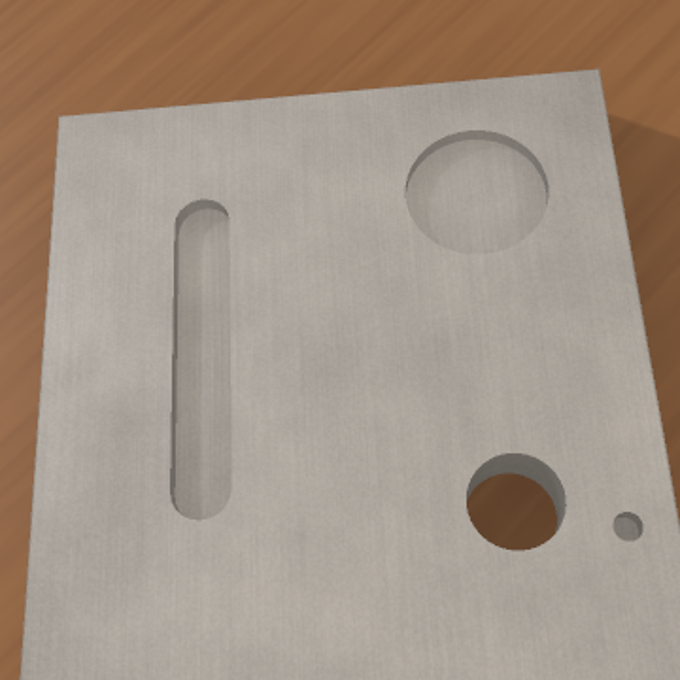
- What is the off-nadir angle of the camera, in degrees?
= 23
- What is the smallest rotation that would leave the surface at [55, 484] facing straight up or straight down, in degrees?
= 0
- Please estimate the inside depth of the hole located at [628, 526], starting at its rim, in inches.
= 0.2
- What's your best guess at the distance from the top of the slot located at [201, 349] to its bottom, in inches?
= 0.2
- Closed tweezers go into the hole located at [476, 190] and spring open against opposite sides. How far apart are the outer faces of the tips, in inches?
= 1.4
